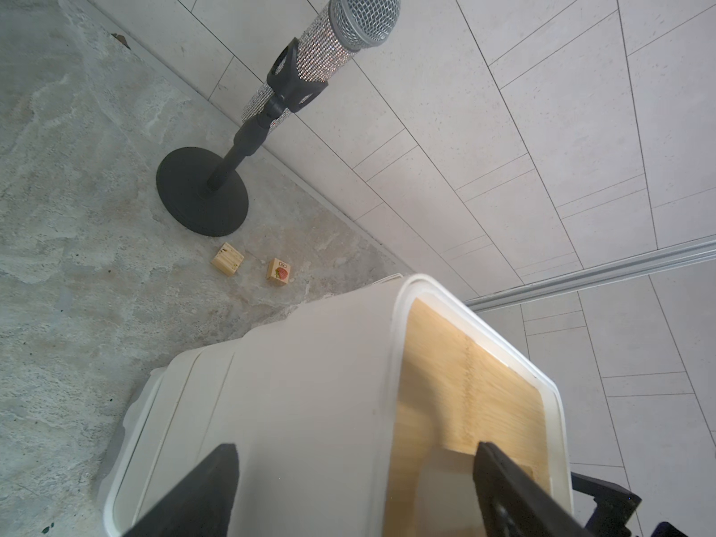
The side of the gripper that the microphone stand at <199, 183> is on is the left.
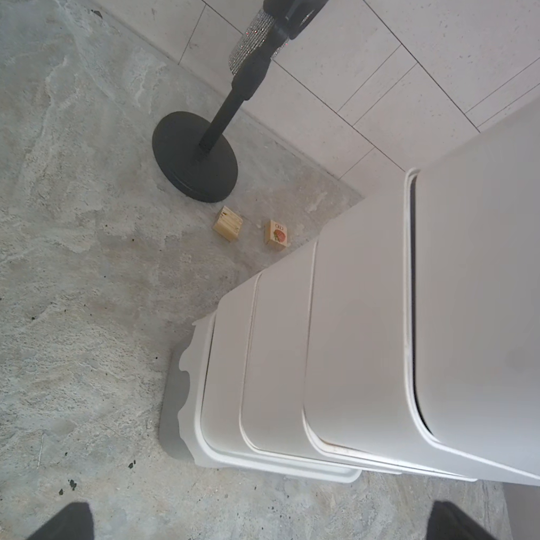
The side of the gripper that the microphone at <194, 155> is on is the left.
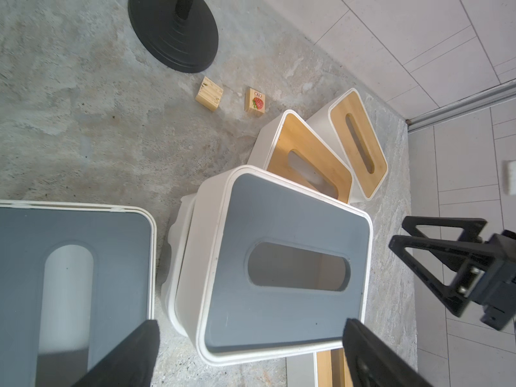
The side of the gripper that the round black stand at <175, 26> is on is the left.
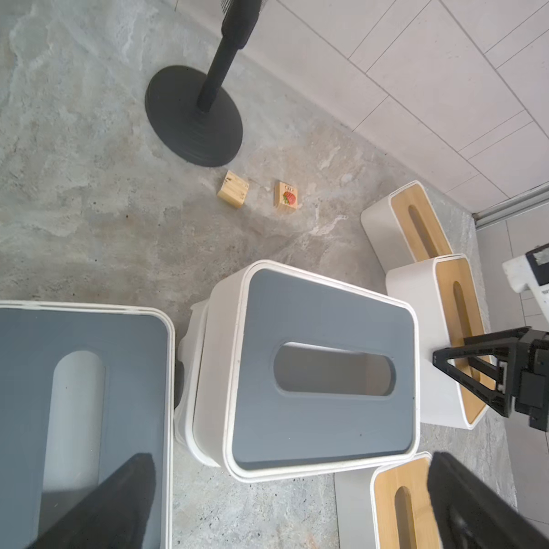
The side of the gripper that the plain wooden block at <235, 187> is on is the left.
